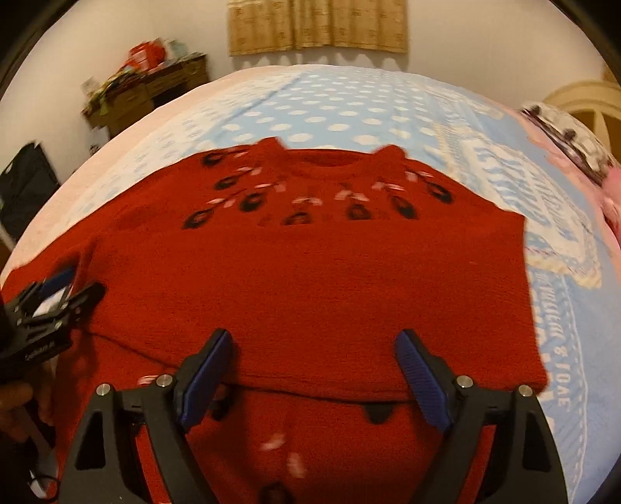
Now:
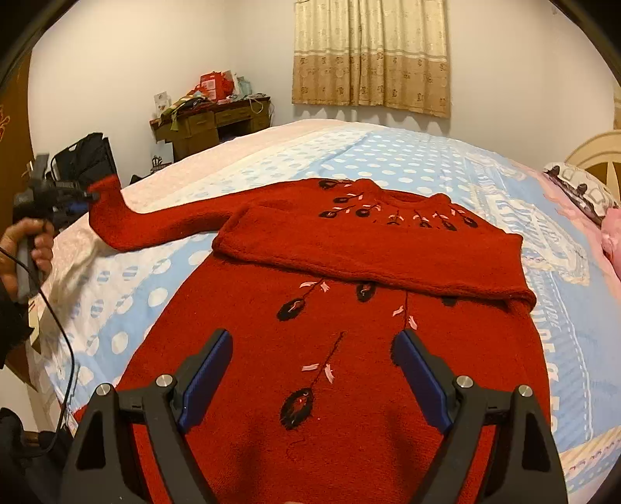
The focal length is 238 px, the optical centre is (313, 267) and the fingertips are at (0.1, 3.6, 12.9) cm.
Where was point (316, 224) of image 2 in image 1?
[166, 251]
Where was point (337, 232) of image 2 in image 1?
[192, 263]
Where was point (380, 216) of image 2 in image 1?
[279, 204]
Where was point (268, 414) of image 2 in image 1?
out of view
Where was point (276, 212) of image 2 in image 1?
[126, 237]
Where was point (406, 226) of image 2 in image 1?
[322, 220]
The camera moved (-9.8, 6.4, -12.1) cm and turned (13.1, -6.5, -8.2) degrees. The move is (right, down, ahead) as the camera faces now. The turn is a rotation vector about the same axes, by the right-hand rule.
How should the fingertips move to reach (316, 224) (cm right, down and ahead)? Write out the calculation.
Match in image 1: (166, 251)
Lens distortion: too large to triangulate
Depth ≈ 29.4 cm
Right of the camera = (x - centre x) · depth / focal length = (316 - 313) · 29.4 / 238 = 0.4 cm
Down from the camera = (y - centre y) · depth / focal length = (224 - 267) · 29.4 / 238 = -5.3 cm
From the fingertips = (right, down, depth) - fingertips = (0.4, -5.3, 29.4) - (0.1, 3.6, 12.9) = (0.3, -8.9, 16.5) cm
Between the fingers? no
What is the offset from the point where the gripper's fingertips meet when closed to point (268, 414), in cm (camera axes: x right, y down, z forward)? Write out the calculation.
Match in image 1: out of view, so can't triangulate
Depth ≈ 13.6 cm
Right of the camera ≈ -3.0 cm
Down from the camera ≈ 9.9 cm
From the fingertips = (right, down, depth) - fingertips = (-3.0, 9.9, 13.6) - (0.1, 3.6, 12.9) = (-3.1, 6.3, 0.7) cm
Between the fingers? no
